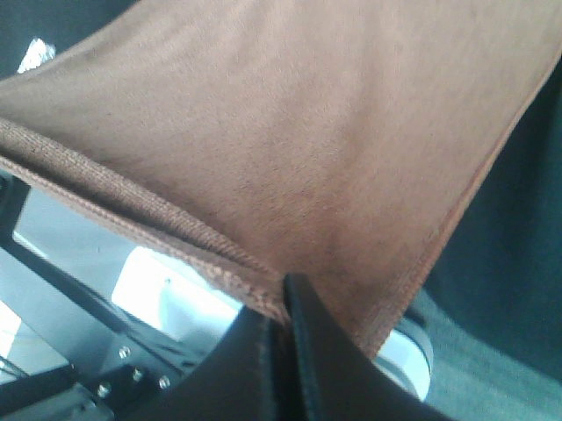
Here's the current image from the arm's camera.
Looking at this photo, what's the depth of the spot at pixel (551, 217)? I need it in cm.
31.8

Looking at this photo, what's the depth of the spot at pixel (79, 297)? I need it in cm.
52.0

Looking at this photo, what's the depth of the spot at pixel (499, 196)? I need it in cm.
33.1

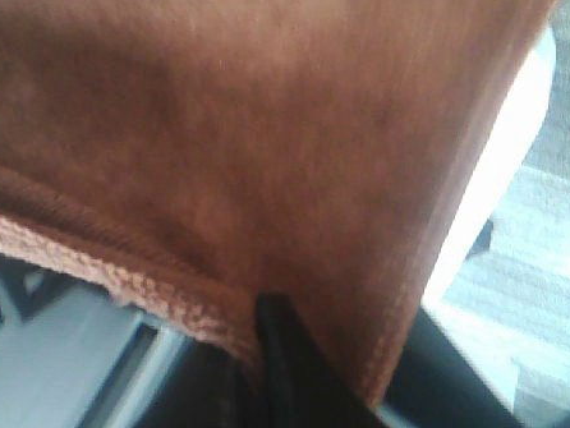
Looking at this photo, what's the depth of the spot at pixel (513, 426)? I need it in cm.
24.7

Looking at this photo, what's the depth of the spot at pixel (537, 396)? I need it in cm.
154.2

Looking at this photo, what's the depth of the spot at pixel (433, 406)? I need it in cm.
24.8

